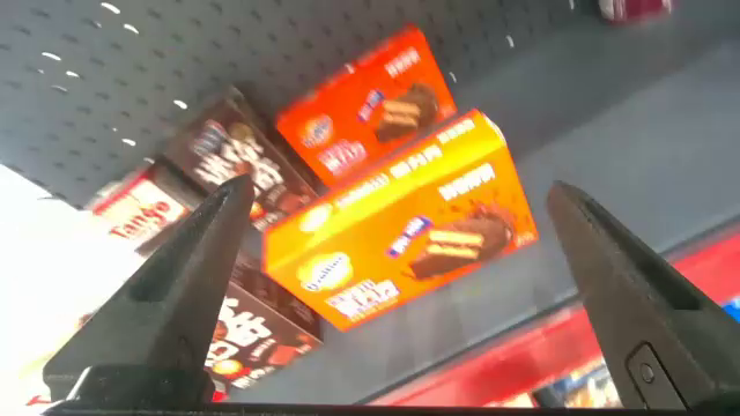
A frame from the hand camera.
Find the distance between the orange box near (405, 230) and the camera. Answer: Around 250 mm.
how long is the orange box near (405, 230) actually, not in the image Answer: Around 170 mm.
